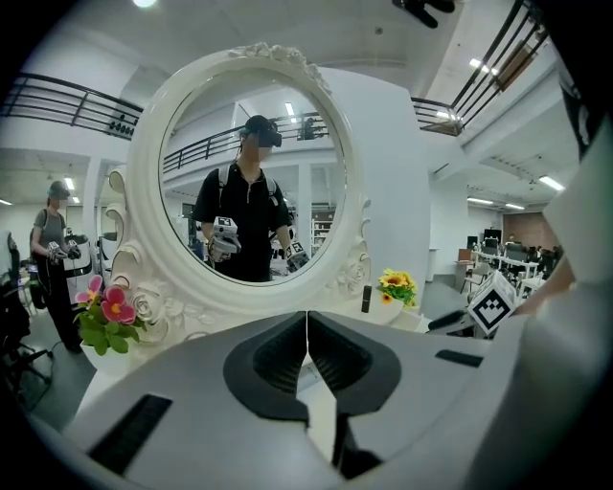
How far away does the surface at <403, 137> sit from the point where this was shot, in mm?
Its depth is about 591 millimeters.
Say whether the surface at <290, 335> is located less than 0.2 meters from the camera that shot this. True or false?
True
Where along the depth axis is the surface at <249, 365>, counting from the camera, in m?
I'd say 0.048 meters.
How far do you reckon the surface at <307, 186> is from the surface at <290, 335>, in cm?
293.7 centimeters
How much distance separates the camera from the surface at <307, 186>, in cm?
About 276.2 centimeters.
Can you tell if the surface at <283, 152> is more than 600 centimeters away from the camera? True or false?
False
